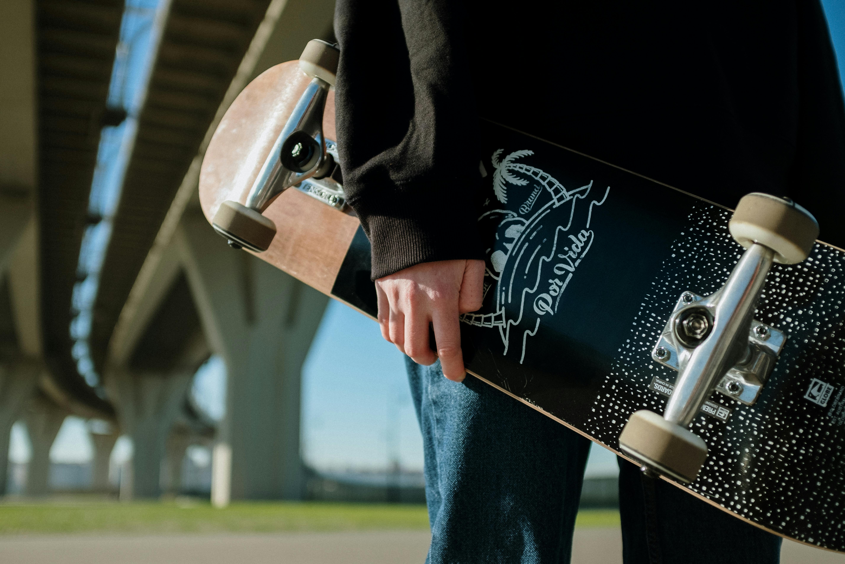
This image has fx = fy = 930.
<question>Please tell me the depth of the skateboard wheel @ (663, 446) as seen from the camera. Answer in centimetres.</question>
<answer>about 57.2 centimeters</answer>
<question>How wide is the skateboard wheel @ (663, 446) where the fingers would close on it in centimetres?</question>
<answer>about 3.0 centimeters</answer>
<question>Whats the length of the skateboard truck @ (721, 337)
Answer in centimetres.</question>
<answer>about 19.5 centimeters</answer>
<question>what is distance between the skateboard wheel @ (663, 446) and the skateboard truck @ (721, 337)
Answer in centimetres.</question>
<answer>about 8.4 centimeters</answer>
<question>What's the camera depth reading for the skateboard truck @ (721, 337) in centimetres?</question>
<answer>about 60.2 centimeters</answer>
<question>What's the physical length of the skateboard wheel @ (663, 446) in centimetres?</question>
<answer>about 5.3 centimeters</answer>
